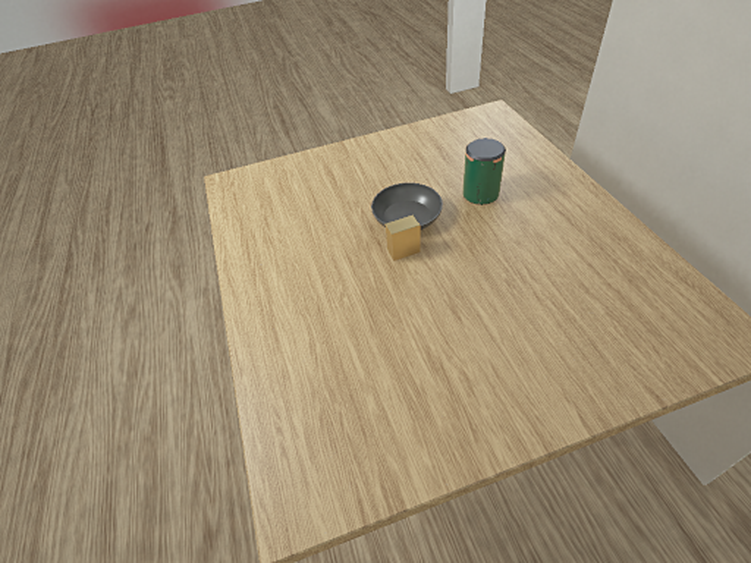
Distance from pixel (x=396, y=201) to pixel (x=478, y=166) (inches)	7.1 inches
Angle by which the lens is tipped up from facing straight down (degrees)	42 degrees
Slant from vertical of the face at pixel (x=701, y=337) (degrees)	90 degrees
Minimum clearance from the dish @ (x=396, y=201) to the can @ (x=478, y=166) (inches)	2.2 inches
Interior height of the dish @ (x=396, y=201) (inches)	1.1 inches
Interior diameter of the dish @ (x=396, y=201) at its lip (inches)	5.3 inches
